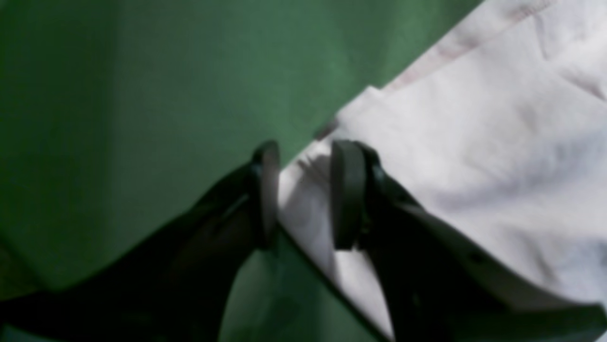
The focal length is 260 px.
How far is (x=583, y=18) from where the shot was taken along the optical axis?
0.145 metres

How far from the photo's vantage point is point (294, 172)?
0.414 ft

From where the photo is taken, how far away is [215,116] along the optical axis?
5.07 inches

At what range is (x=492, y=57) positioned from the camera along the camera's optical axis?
0.454 feet

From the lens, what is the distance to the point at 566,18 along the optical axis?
0.473ft

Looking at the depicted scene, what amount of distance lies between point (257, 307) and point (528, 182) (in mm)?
148

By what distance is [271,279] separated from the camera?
0.397ft

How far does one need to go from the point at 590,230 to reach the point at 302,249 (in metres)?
0.146

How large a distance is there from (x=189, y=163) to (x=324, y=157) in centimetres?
6.6

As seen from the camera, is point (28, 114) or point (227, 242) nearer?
point (227, 242)

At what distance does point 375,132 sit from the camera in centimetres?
13.0

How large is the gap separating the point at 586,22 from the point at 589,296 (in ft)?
0.496

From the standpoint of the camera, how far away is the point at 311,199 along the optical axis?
12.5cm

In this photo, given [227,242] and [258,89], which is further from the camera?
[258,89]

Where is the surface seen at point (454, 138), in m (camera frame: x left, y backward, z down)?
(-0.074, -0.131, -0.018)

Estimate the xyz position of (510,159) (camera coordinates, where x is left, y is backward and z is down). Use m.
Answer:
(-0.103, -0.131, -0.007)

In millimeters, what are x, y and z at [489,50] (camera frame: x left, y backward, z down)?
(-98, -139, -67)

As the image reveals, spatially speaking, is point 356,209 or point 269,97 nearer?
point 356,209

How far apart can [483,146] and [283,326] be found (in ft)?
0.434

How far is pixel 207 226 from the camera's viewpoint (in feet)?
0.228

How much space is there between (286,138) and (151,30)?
91mm
